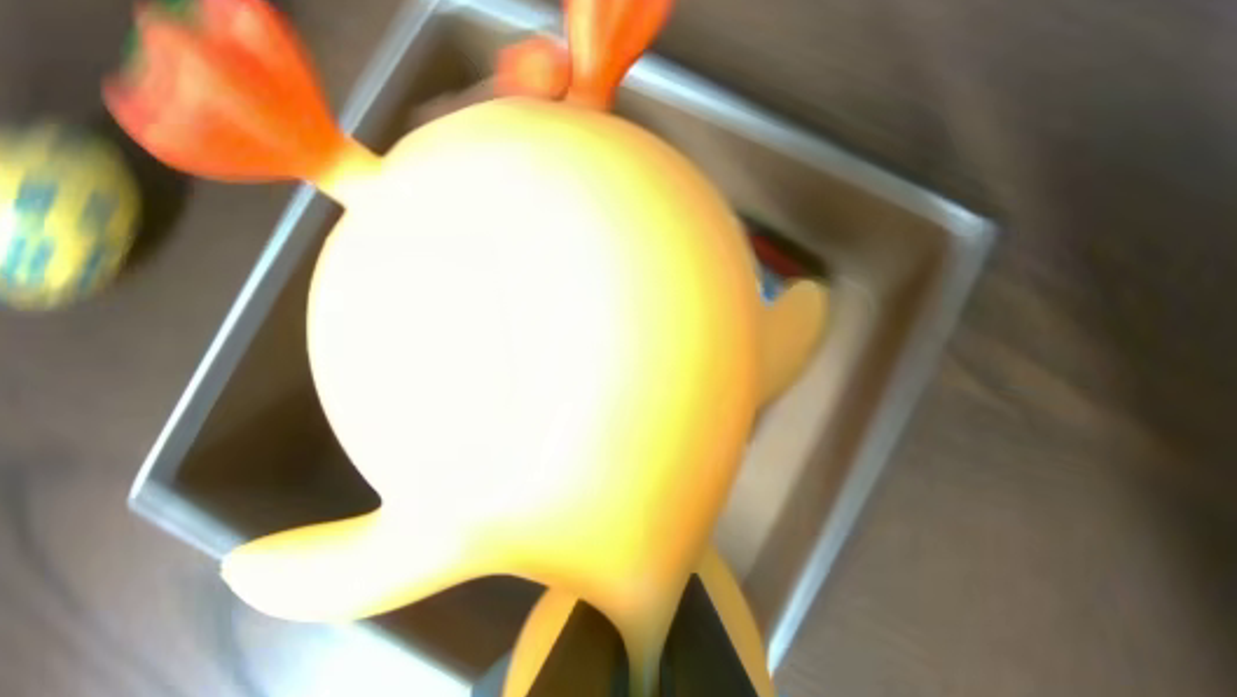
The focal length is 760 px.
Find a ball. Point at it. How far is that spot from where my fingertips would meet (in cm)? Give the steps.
Where the fingertips would meet: pixel (634, 633), depth ≈ 9.5 cm
Ball: pixel (38, 192), depth ≈ 28.5 cm
Ahead = object depth - fingertip depth = 28.5 - 9.5 = 19.0 cm
Right of the fingertips ≈ -22.7 cm
Down from the fingertips ≈ -9.6 cm
Straight-line distance = sqrt(ahead^2 + right^2 + down^2) = sqrt(19.0^2 + (-22.7)^2 + (-9.6)^2) = 31.1 cm
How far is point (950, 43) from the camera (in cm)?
33.2
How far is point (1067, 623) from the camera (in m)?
0.296
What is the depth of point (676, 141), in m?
0.259
